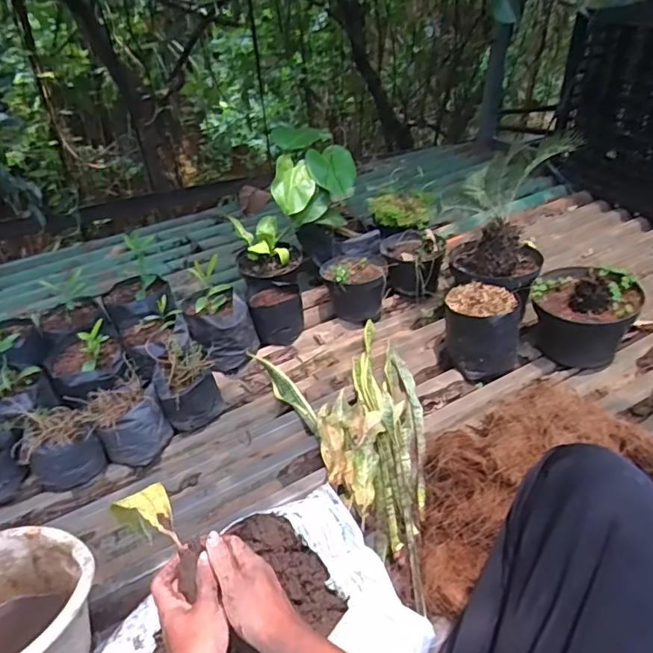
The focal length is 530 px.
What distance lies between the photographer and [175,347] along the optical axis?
111.2 cm

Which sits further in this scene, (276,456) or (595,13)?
(595,13)

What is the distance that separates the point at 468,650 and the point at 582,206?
65.31 inches

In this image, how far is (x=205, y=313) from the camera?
122.2cm

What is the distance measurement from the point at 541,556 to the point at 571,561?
24 millimetres

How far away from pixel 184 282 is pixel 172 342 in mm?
450

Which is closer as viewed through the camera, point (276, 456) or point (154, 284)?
point (276, 456)

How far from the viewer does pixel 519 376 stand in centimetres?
113.0

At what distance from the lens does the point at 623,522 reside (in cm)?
43.9

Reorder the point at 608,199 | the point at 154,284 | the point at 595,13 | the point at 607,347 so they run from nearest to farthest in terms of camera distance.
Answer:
the point at 607,347 → the point at 154,284 → the point at 595,13 → the point at 608,199

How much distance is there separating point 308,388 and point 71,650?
617 mm

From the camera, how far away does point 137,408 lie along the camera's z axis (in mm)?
1002

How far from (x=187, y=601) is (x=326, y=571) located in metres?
0.26

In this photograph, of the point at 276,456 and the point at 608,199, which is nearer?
the point at 276,456

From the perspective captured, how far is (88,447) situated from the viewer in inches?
38.26

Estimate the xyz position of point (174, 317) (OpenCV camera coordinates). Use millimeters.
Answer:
(-339, -19, 1192)

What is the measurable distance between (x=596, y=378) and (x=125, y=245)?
1455 mm

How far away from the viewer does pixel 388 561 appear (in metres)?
0.80

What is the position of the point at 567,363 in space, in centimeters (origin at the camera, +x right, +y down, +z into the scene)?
(51.4, 7.9, 114.1)

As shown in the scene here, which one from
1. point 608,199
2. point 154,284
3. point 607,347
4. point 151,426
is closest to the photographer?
point 151,426

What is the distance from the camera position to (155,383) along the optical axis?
1.06m

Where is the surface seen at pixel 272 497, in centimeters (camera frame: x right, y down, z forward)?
(-9.5, 29.9, 93.8)

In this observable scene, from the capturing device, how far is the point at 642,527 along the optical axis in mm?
440
